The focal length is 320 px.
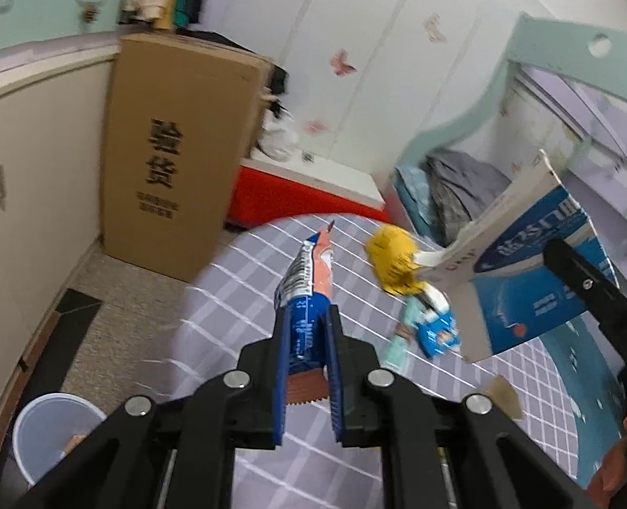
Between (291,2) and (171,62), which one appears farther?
(291,2)

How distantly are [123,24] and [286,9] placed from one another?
2.494 ft

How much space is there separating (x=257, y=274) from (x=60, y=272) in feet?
2.890

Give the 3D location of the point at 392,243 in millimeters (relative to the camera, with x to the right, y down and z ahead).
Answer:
(104, -14, 414)

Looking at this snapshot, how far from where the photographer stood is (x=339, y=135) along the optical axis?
5.125ft

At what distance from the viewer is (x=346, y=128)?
5.049ft

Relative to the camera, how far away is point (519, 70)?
49.68 inches

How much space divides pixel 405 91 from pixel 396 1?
1.550 ft

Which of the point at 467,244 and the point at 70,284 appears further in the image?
the point at 70,284

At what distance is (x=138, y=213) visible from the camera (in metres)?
0.980

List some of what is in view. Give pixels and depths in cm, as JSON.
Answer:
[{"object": "crumpled yellow wrapper", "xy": [393, 264], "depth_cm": 39.1}, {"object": "lilac checked bedcover", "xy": [302, 487], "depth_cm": 18.3}]

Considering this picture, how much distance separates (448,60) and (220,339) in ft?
5.456

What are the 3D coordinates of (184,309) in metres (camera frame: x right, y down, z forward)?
(-0.116, 0.051, 0.271)

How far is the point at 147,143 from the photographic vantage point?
2.717ft

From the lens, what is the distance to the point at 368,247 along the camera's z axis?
1.477ft

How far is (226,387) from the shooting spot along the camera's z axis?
7.2cm

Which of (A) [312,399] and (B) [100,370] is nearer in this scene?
(A) [312,399]

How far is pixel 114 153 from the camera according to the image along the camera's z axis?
2.739 feet
